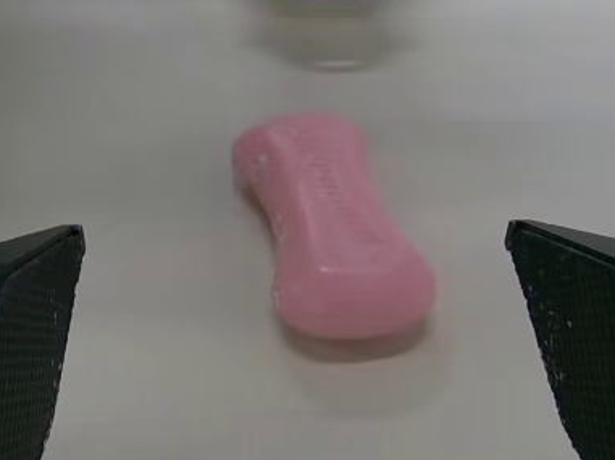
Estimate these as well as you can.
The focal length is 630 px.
Tell me the distance from the viewpoint to the spot at pixel [280, 225].
A: 42.2 cm
B: 19.3 cm
C: 8.8 cm
=> B
How far off is the spot at pixel [10, 360] from whoever took this picture?
A: 4.3 cm
B: 6.8 cm
C: 17.4 cm
D: 10.9 cm
=> B
Relative to the spot at pixel [310, 302], how far back does the spot at pixel [297, 65] sit?
A: 5.0 cm
B: 23.7 cm
C: 10.9 cm
D: 51.8 cm
=> C
Quick check: how far is the spot at pixel [297, 65] from the spot at pixel [10, 360]?
A: 10.8 cm
B: 23.2 cm
C: 50.0 cm
=> B
depth of the spot at pixel [58, 292]
A: 4.6 cm
B: 16.9 cm
C: 8.8 cm
D: 2.4 cm
=> C
